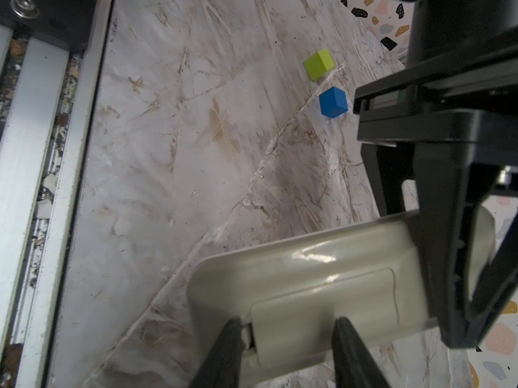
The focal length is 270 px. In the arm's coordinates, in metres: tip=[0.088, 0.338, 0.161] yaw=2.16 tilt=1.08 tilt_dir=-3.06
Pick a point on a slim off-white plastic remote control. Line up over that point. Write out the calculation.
Slim off-white plastic remote control: pixel (306, 270)
Where the gripper would land: (284, 332)
Gap right in the picture ≈ 0.003 m
Gap up in the picture ≈ 0.019 m
Picture right, in the arm's axes = (cos(yaw), sin(yaw)) = (cos(2.16), sin(2.16)) = (-0.556, 0.831)
Picture up, in the arm's axes = (-sin(yaw), cos(yaw)) = (-0.831, -0.556)
Move = gap right · picture right + gap up · picture up = 0.003 · (-0.556, 0.831) + 0.019 · (-0.831, -0.556) = (-0.017, -0.008) m
Goal = tip + move = (0.088, 0.338) + (-0.017, -0.008) = (0.071, 0.330) m
Distance to move = √((-0.017)² + (-0.008)²) = 0.019 m
Lined up before the move (within 0.02 m)? 0.019 < 0.02, so yes
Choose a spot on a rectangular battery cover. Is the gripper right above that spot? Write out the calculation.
Rectangular battery cover: pixel (322, 302)
Where the gripper would land: (284, 332)
Gap right in the picture ≈ 0.010 m
Gap up in the picture ≈ 0.009 m
Picture right, in the arm's axes = (cos(yaw), sin(yaw)) = (cos(2.16), sin(2.16)) = (-0.556, 0.831)
Picture up, in the arm's axes = (-sin(yaw), cos(yaw)) = (-0.831, -0.556)
Move = gap right · picture right + gap up · picture up = 0.010 · (-0.556, 0.831) + 0.009 · (-0.831, -0.556) = (-0.013, 0.003) m
Goal = tip + move = (0.088, 0.338) + (-0.013, 0.003) = (0.075, 0.341) m
Distance to move = √((-0.013)² + 0.003²) = 0.013 m
Lined up (within 0.02 m)? 0.013 < 0.02, so yes
